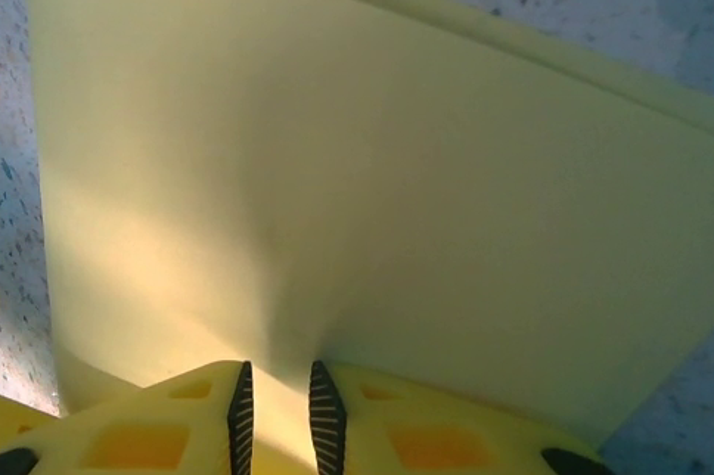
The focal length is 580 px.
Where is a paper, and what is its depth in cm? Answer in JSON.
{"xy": [307, 160], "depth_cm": 7.5}
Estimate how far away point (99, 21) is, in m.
0.09
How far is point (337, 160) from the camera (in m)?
0.07
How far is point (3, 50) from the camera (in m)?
0.12
